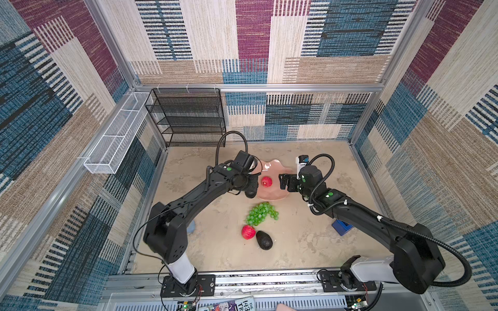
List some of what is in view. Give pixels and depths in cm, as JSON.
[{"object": "black wire shelf rack", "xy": [183, 119], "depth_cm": 114.1}, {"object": "green fake grape bunch", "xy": [258, 213], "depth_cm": 89.0}]
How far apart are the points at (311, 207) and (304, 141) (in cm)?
72.3
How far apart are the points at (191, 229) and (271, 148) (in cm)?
64.0
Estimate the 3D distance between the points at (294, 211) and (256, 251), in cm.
25.8
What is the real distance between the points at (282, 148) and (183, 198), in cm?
80.8
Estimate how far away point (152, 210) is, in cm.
46.3
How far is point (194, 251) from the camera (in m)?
0.833
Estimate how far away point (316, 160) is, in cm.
72.2
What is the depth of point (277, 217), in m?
0.916
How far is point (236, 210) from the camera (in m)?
0.950
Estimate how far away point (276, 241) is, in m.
0.856
